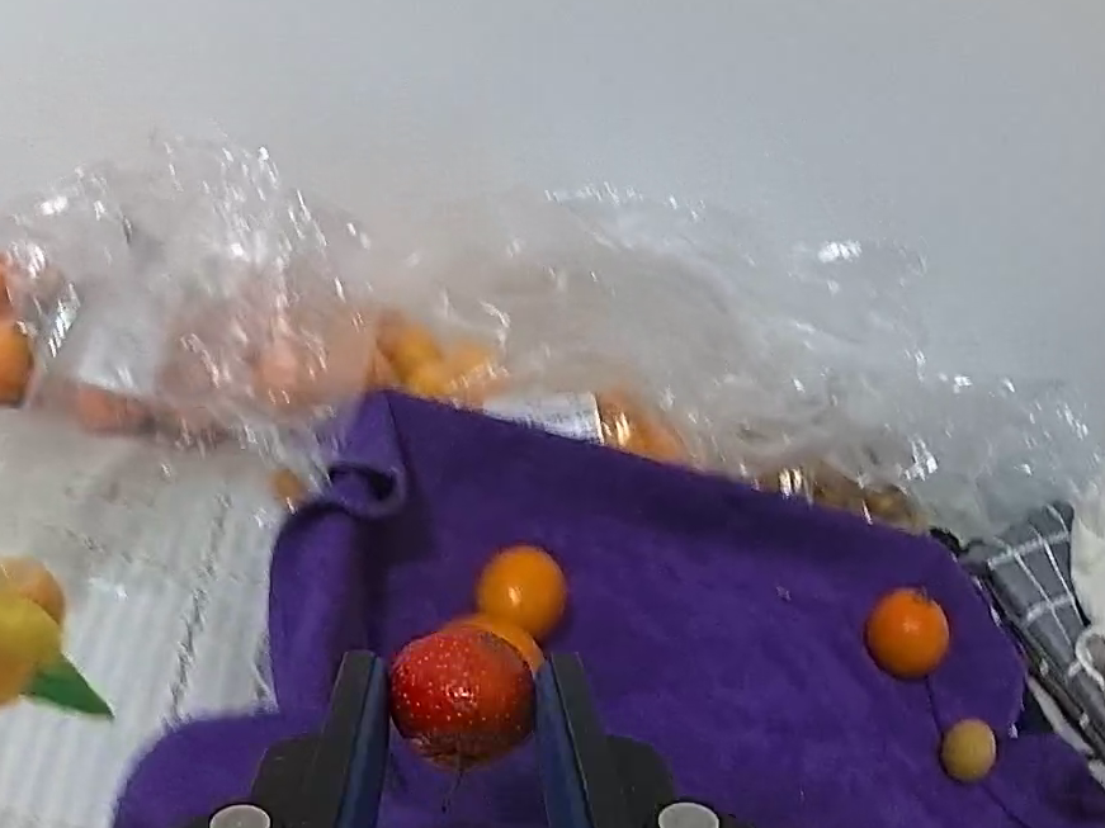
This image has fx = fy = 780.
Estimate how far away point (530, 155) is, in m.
0.398
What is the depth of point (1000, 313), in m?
0.462
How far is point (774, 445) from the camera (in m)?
0.383
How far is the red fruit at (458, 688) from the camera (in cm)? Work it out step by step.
Actual size ≈ 2.1 cm
Edges: (435, 633), (488, 760)
Apparent size = √((488 - 435)² + (760 - 633)²) = 138 px
Depth = focal length × actual size / apparent size = 780 × 2.1 / 138 = 11.9 cm
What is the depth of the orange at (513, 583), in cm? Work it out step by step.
Actual size ≈ 3.1 cm
Edges: (484, 569), (564, 607)
Apparent size = √((564 - 484)² + (607 - 569)²) = 89 px
Depth = focal length × actual size / apparent size = 780 × 3.1 / 89 = 27.2 cm
